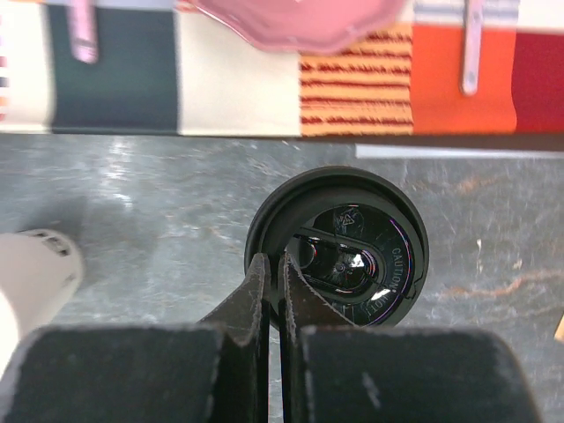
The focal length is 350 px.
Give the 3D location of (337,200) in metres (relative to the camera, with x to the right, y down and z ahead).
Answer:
(0.025, -0.005, 0.149)

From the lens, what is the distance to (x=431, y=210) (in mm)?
304

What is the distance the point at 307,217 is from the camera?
149 mm

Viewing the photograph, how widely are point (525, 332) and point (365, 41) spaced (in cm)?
31.7

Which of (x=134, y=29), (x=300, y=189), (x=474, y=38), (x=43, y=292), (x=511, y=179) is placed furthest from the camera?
(x=511, y=179)

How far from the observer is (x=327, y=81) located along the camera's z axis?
0.893 ft

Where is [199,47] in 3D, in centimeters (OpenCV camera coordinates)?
(-6.1, -12.4, 25.7)

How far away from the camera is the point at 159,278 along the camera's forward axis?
28.4 centimetres

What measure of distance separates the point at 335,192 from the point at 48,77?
0.232 meters

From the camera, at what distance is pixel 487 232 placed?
12.41 inches

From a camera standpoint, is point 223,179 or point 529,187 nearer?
point 223,179

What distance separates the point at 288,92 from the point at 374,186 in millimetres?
142

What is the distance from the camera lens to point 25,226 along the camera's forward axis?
0.866ft

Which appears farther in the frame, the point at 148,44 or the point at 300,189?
the point at 148,44

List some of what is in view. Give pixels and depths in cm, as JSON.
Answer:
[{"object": "black-lidded cup", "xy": [340, 246], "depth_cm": 16.2}, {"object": "placemat", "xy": [220, 79], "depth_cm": 26.2}]

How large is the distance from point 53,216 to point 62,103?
0.086m

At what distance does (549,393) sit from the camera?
13.97 inches

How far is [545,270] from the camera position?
1.083 feet
